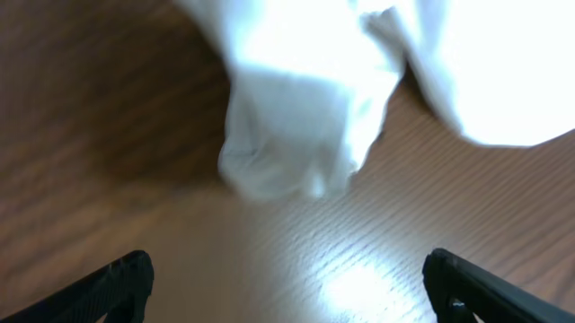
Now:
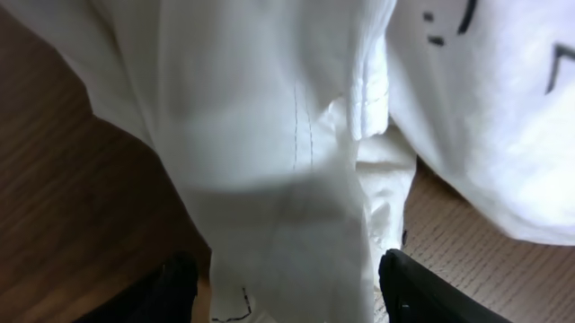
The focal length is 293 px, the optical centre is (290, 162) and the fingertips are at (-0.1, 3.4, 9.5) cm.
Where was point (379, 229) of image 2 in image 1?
[362, 117]
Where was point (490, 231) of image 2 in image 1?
[451, 140]
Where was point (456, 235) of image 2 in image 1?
[423, 141]
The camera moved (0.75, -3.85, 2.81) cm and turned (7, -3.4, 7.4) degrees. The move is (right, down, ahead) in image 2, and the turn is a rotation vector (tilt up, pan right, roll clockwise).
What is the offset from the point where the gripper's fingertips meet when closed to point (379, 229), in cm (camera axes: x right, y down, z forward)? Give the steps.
Match in image 1: (362, 117)
Lens distortion: small
With the camera's turn undone = (362, 117) rotated by (-7, 3.4, -7.4) degrees = (375, 143)
Shift in y = 143 - 229 = -86 px
Pixels from centre = 143 - 162 = -19 px
Depth = (focal length · move down - pixels from centre · move ahead) / shift = (293 · (-3.85) - (-19) · 2.81) / (-86) = (-1128.05 - (-53.39)) / (-86) = -1074.66 / (-86) = 12.5 cm
Right of the camera = (x - centre x) · depth / focal length = (379 - 290) · 12.5 / 293 = 3.8 cm
Down from the camera = (y - centre y) · depth / focal length = (229 - 162) · 12.5 / 293 = 2.9 cm
From the fingertips = (right, down, depth) - fingertips = (3.8, 2.9, 12.5) - (-0.1, 3.4, 9.5) = (3.9, -0.5, 3.0) cm
Between the fingers? no
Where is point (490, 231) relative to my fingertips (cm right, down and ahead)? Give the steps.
Match in image 1: (451, 140)
Lens distortion: small
With the camera's turn undone = (451, 140) rotated by (-7, 3.4, -7.4) degrees = (471, 153)
Shift in y = 153 - 231 = -78 px
Pixels from centre = 153 - 162 = -9 px
Depth = (focal length · move down - pixels from centre · move ahead) / shift = (293 · (-3.85) - (-9) · 2.81) / (-78) = (-1128.05 - (-25.29)) / (-78) = -1102.76 / (-78) = 14.1 cm
Right of the camera ≈ 9.8 cm
Down from the camera ≈ 3.4 cm
From the fingertips = (right, down, depth) - fingertips = (9.8, 3.4, 14.1) - (-0.1, 3.4, 9.5) = (9.9, 0.0, 4.6) cm
Between the fingers? no
